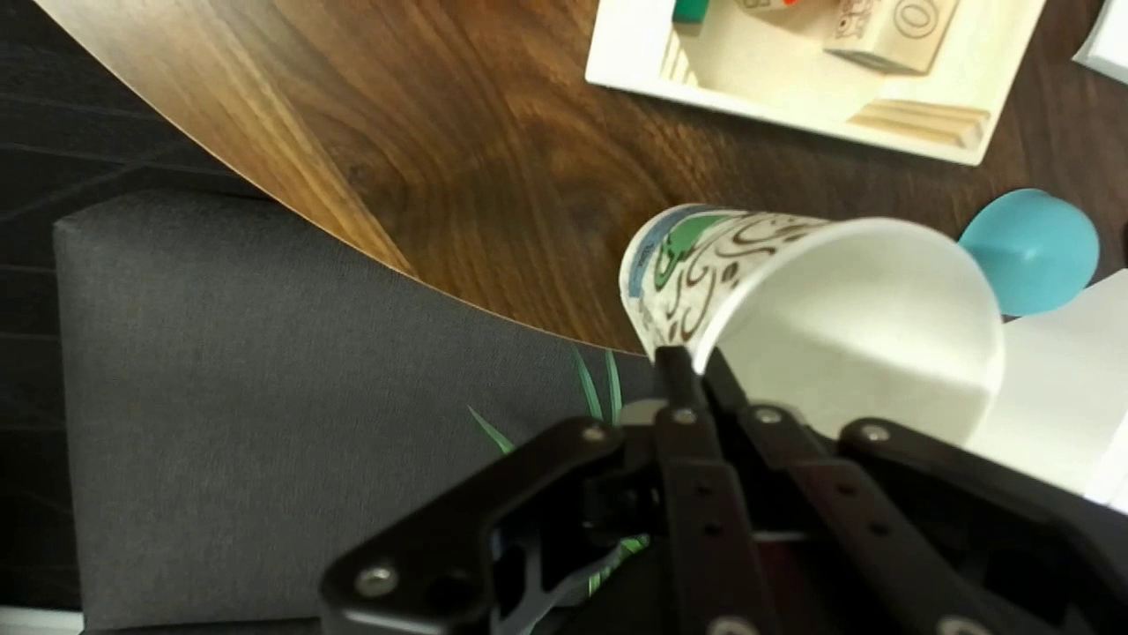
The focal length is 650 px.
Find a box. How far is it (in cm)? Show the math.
Position in the image: (745, 67)
Edge pixels: (591, 82), (1012, 82)
Apparent size = 1012 - 591 = 421 px
Real size ≈ 14.7 cm
Distance = focal length · real size / apparent size = 650 · 14.7 / 421 = 22.7 cm
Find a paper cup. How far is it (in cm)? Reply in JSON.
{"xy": [843, 307], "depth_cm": 20.8}
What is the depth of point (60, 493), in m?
1.29
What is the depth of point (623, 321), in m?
0.28
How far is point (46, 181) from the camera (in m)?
1.09
